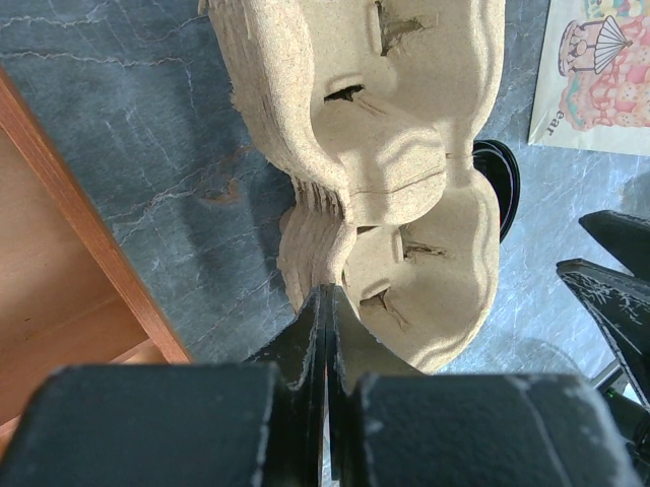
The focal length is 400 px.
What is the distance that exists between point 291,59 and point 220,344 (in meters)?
0.162

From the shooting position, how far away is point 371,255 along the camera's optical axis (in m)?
0.213

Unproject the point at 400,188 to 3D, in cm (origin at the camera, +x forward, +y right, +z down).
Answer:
(15.3, 2.7, -2.2)

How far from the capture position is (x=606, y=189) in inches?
17.75

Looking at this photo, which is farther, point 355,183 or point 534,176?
point 534,176

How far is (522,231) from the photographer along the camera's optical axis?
1.220 ft

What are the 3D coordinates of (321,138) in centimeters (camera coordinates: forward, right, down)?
(15.2, -0.4, -4.1)

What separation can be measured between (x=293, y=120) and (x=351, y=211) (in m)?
0.042

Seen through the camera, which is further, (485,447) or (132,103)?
(132,103)

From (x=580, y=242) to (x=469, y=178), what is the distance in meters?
0.360

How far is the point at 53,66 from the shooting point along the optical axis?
0.145m

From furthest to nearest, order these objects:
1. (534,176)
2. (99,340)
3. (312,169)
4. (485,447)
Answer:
(534,176) > (99,340) > (312,169) > (485,447)

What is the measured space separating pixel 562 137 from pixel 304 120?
0.878ft

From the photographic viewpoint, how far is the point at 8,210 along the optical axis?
0.148 metres

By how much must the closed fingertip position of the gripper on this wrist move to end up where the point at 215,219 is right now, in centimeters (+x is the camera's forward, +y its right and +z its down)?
(5.0, -5.6, -3.1)

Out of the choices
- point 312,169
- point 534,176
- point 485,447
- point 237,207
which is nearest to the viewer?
point 485,447

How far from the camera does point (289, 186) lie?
0.217 m

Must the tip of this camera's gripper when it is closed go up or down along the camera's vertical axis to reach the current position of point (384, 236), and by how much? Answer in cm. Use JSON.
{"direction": "up", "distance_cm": 2.3}

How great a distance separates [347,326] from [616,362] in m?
0.778

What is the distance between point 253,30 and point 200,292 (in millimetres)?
137

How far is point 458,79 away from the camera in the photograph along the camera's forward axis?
16.5 centimetres

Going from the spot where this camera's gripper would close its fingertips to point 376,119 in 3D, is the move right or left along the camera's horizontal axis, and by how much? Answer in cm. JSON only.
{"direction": "right", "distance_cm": 2.0}

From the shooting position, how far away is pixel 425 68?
171 mm

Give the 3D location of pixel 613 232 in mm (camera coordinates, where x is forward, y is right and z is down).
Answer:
(176, 127, -5)

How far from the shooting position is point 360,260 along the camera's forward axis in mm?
210

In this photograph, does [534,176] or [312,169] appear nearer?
[312,169]

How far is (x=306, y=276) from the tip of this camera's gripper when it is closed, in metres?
0.015
